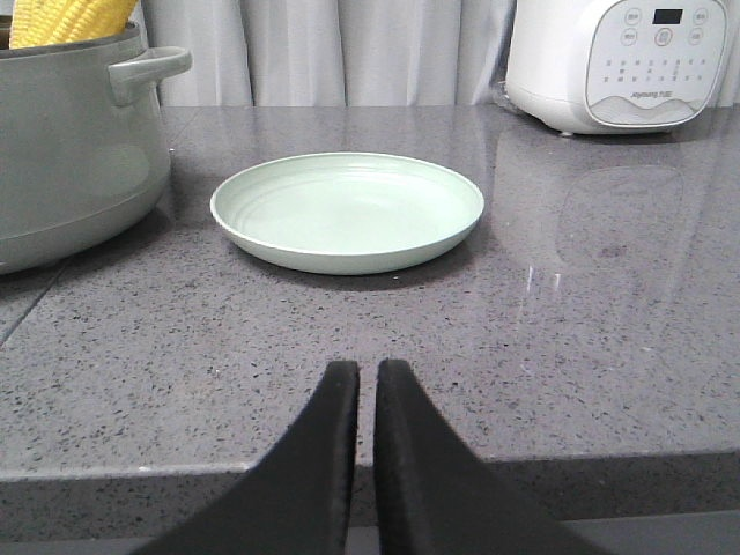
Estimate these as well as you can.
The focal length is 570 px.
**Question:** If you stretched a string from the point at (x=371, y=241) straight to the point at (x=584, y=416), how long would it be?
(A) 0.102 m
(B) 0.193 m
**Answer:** B

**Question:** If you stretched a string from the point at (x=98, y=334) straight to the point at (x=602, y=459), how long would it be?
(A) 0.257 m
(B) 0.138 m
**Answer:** A

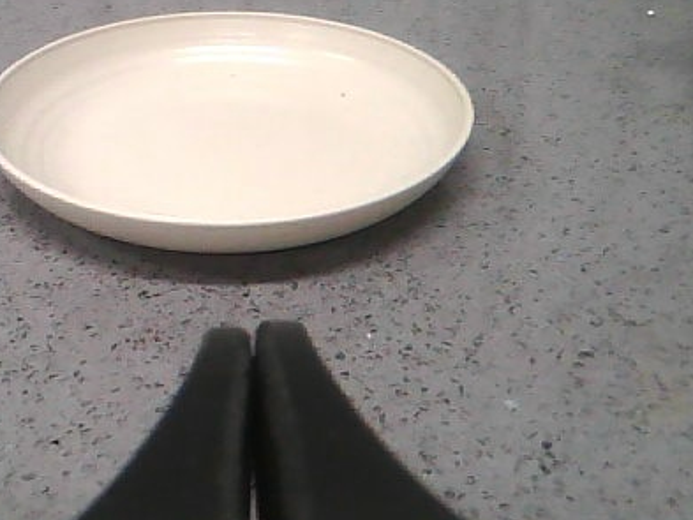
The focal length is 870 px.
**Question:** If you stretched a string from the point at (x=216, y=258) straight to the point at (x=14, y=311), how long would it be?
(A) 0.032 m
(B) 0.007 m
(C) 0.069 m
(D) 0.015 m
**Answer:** C

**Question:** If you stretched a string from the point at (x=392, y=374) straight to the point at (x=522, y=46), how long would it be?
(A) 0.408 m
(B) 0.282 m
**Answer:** B

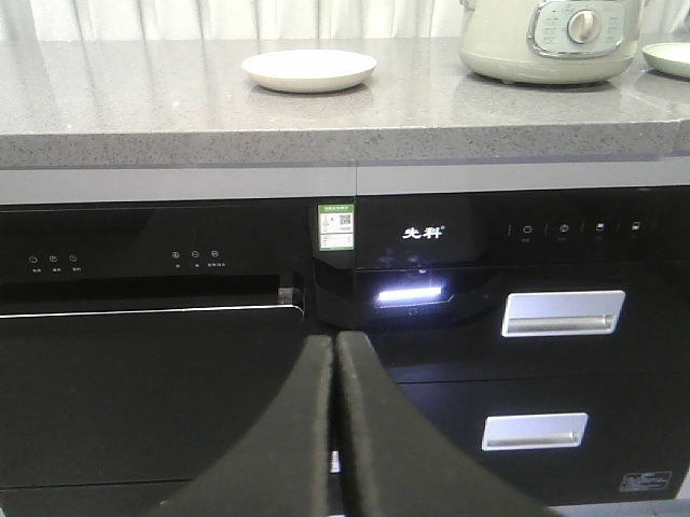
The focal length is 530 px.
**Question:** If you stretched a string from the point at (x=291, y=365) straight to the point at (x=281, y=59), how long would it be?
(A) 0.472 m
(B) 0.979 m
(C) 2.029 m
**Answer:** A

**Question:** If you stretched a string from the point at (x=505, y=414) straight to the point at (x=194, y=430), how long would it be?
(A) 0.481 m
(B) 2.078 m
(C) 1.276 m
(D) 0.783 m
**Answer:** A

